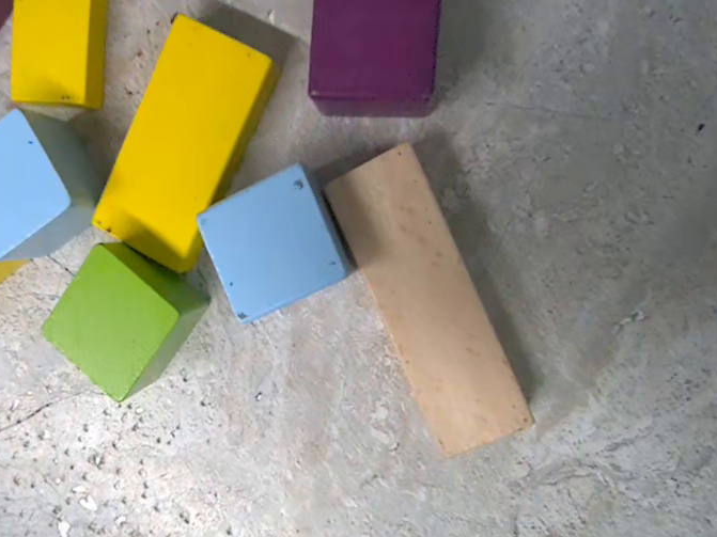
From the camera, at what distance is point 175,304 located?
0.611ft

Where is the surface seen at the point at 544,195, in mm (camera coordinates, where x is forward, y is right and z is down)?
(208, 46, -17)

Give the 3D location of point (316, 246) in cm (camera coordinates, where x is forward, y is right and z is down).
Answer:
(18.1, -1.1, -0.5)

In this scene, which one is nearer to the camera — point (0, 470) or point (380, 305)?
point (380, 305)

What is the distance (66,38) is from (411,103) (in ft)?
0.326

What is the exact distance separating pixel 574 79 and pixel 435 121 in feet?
0.114

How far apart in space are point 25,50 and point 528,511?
0.188 meters

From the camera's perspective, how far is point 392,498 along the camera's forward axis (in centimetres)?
21.3

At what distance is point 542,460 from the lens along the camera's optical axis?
212mm

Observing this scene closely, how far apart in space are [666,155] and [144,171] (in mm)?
135

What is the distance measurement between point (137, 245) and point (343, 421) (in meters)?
0.076

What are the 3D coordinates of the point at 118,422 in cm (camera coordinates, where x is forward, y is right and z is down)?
(21.5, -7.6, 4.5)

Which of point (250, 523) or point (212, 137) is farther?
point (250, 523)

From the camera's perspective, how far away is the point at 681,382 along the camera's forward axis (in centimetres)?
21.0

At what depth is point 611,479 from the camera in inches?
8.32

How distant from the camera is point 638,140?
207 mm

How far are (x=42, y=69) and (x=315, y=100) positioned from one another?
8.3cm

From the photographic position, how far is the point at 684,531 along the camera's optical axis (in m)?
0.211

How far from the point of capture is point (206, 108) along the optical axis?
0.195m

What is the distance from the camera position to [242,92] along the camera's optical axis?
0.194m
